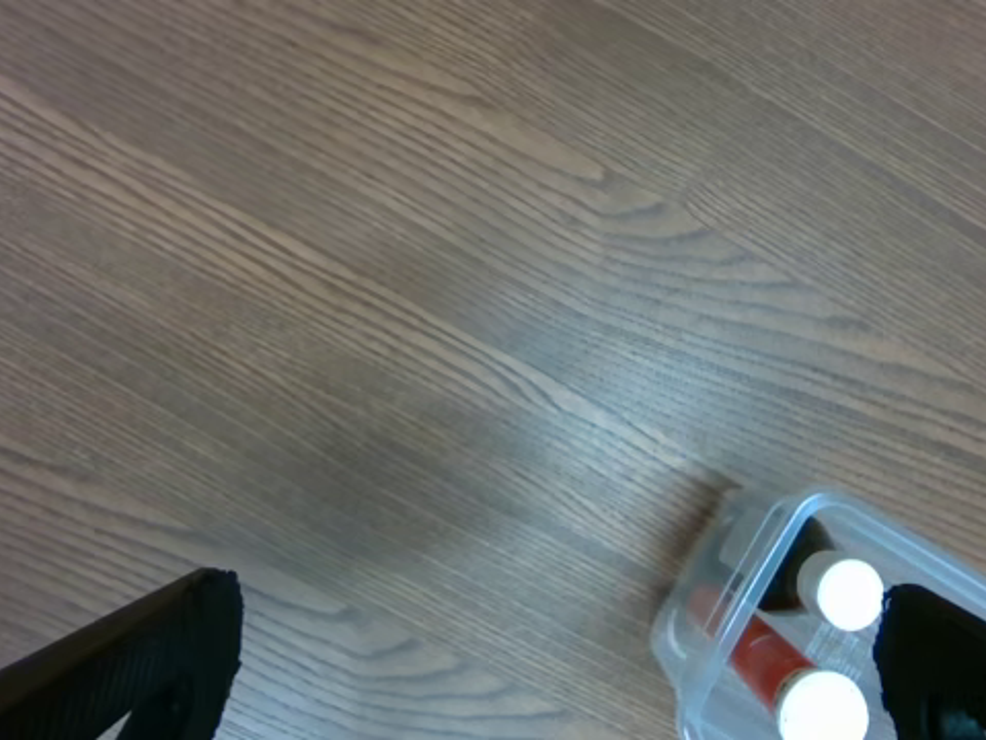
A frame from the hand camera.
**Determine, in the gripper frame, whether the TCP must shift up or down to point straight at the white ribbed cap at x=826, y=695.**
Down

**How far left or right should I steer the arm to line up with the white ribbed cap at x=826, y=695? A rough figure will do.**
Right: 10 cm

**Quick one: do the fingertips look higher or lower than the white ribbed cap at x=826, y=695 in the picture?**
Higher

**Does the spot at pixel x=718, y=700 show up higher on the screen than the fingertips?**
No

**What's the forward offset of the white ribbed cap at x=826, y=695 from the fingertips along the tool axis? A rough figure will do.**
10 cm

